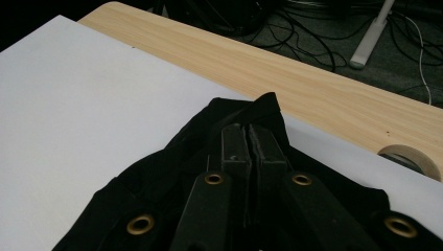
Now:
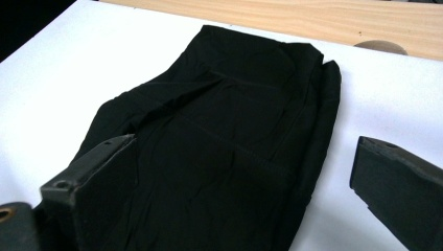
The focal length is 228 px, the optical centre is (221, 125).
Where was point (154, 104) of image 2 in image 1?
hidden
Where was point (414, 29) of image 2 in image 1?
[440, 140]
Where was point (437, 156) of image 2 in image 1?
out of view
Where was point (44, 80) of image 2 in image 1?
[13, 128]
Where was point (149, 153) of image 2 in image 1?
out of view
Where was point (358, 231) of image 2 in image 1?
out of view
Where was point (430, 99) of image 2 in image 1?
out of view
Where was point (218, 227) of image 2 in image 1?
out of view
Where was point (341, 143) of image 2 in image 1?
out of view
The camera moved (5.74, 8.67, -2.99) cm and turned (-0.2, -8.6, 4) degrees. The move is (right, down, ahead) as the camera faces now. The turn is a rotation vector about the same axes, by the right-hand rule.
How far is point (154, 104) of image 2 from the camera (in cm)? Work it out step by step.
Same point in image 1: hidden, so can't triangulate
Depth ≈ 18.5 cm
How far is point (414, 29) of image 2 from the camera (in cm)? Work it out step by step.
Same point in image 1: (440, 140)
Lens distortion: small
Without the rotation = (440, 140) rotated by (0.2, 8.6, -4) degrees = (518, 122)
Disparity in x = 518 − 414 = 104 px
Pixels from centre = 518 − 221 = 297 px
Depth = (focal length × move right − pixels from centre × move ahead) / disparity = (228 × 5.74 − 297 × (-2.99)) / 104 = (1308.72 − (-888.03)) / 104 = 2196.75 / 104 = 21.1 cm
